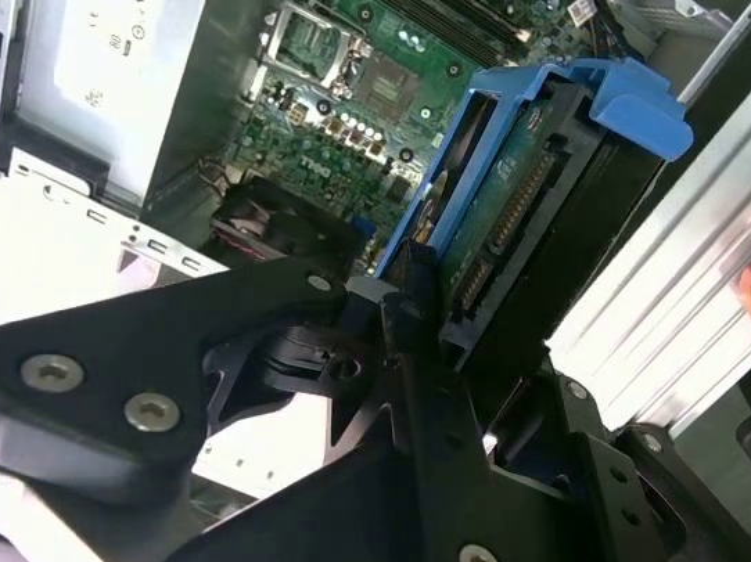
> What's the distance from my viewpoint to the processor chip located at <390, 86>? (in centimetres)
~42.2 centimetres
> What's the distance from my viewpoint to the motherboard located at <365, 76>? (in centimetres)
~41.8 centimetres
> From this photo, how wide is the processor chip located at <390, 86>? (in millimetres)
~42 millimetres
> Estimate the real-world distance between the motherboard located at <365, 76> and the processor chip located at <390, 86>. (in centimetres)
~2.0 centimetres
